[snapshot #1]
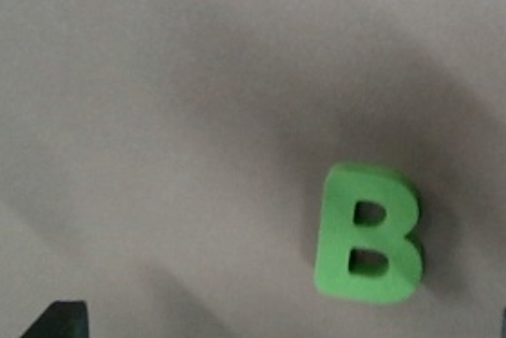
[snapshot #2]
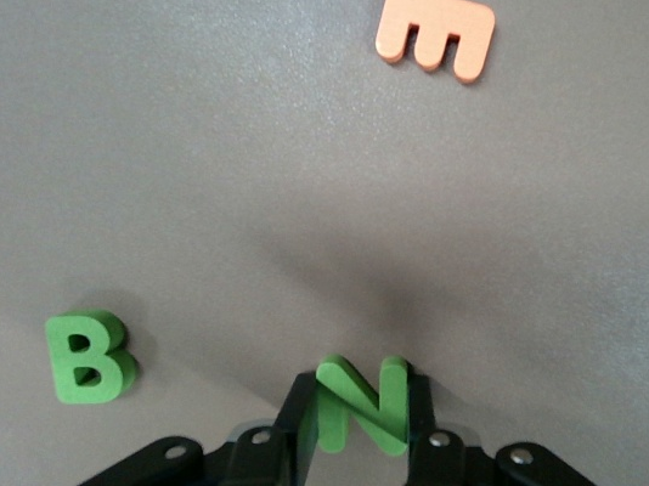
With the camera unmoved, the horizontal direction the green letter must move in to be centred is right.
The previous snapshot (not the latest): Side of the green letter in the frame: right.
